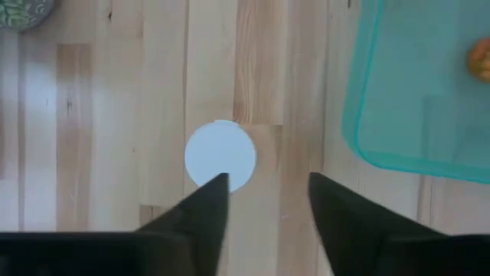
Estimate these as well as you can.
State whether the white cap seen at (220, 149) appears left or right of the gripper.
left
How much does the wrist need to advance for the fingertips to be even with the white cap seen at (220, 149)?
50 millimeters
